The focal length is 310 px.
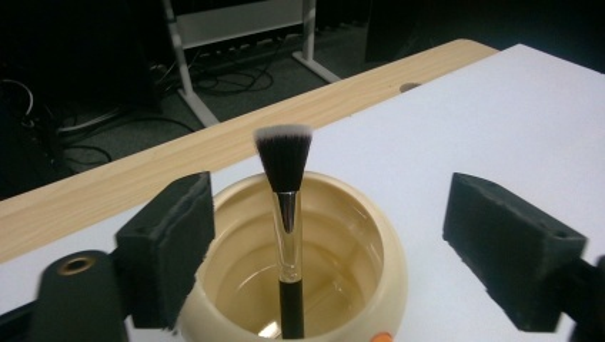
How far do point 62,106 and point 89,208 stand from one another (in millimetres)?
1572

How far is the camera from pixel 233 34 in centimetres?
163.7

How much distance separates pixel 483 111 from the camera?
37.7 centimetres

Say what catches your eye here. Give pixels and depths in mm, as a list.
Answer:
- pot [357,285]: 182 mm
- brush [286,214]: 147 mm

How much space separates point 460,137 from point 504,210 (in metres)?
0.30

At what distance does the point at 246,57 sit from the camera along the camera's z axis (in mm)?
1992

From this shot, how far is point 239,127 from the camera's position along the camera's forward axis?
14.46 inches

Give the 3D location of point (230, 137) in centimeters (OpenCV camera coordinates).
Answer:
(-8.0, -3.7, 35.2)

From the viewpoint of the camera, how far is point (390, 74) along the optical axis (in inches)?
18.91

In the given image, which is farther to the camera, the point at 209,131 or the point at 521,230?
the point at 209,131

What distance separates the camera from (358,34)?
2274mm

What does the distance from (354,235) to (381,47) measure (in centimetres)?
161.8

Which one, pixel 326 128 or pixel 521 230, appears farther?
pixel 326 128

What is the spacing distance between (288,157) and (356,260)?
0.250ft

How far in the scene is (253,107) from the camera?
1.61m

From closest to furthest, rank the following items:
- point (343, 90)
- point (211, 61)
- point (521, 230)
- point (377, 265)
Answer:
point (521, 230)
point (377, 265)
point (343, 90)
point (211, 61)

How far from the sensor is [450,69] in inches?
19.69

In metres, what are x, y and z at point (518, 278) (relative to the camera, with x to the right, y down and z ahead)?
(0.048, 0.024, 0.068)
